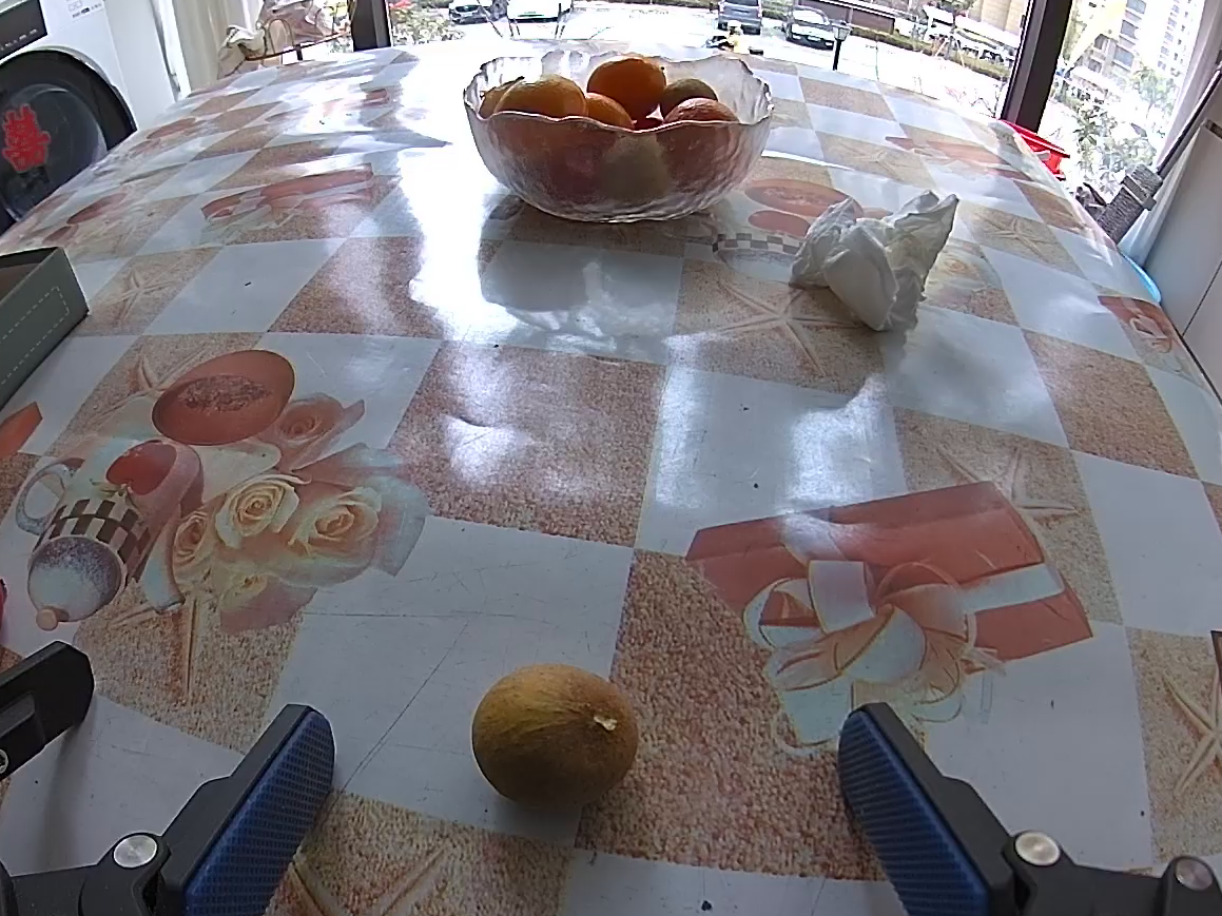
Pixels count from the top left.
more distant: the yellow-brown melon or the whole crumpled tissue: The whole crumpled tissue
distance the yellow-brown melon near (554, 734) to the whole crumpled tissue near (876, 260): 156 millimeters
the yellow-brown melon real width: 27 millimeters
